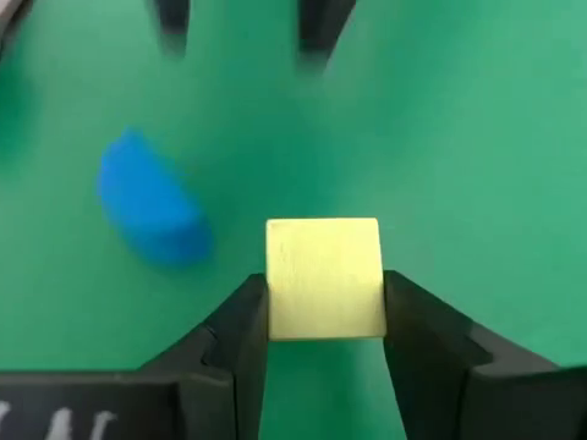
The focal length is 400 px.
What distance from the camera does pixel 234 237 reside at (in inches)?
5.68

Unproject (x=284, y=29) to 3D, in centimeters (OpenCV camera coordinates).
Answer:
(-0.5, -9.0, 18.5)

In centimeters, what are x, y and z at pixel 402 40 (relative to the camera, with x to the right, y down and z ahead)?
(5.1, -8.4, 18.6)

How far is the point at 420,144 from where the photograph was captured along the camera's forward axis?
6.48 inches

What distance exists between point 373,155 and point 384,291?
0.254 ft

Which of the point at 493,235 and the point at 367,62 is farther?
the point at 367,62

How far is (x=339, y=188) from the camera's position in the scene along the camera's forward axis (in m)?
0.155

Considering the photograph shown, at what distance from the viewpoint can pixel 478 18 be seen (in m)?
0.194

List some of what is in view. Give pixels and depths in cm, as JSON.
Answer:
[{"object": "yellow cube", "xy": [323, 278], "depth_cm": 10.4}]

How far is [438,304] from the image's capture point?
0.084m

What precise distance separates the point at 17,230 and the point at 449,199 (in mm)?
163

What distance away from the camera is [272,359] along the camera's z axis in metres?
0.129

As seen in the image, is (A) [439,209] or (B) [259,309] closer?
(B) [259,309]

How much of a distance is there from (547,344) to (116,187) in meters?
0.150

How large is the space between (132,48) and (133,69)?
0.040 feet

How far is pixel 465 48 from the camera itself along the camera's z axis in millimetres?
186

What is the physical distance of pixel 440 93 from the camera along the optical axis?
175 mm

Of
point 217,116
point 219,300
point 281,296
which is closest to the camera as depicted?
point 281,296
